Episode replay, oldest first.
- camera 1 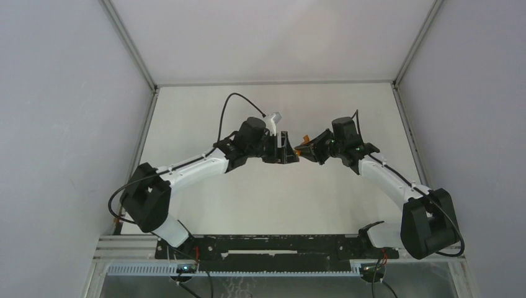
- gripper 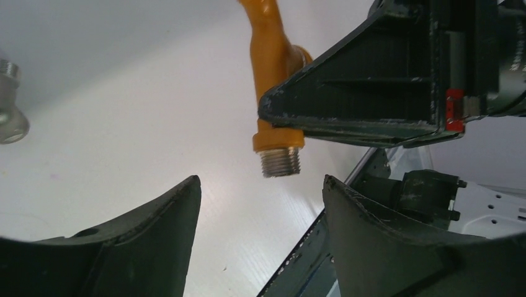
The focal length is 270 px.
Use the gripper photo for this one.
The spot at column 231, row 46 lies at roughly 12 in from the camera.
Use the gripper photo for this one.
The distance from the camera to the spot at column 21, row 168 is 8 in.
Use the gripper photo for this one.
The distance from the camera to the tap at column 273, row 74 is 6 in.
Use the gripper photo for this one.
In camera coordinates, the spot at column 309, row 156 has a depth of 16 in.
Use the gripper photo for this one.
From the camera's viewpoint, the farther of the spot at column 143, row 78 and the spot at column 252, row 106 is the spot at column 252, row 106.
